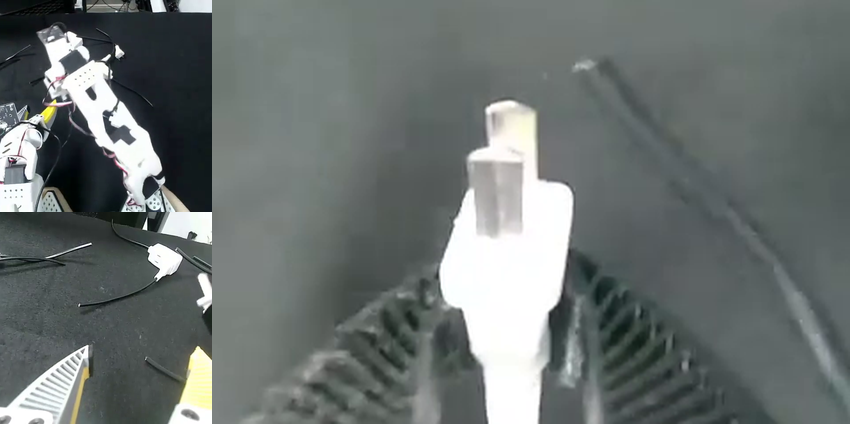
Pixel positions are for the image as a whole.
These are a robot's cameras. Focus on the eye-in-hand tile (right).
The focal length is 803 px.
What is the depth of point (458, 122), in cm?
22.3
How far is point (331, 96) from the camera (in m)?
0.224
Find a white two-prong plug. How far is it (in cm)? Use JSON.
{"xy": [509, 234], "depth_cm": 10.9}
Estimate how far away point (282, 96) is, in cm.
22.6
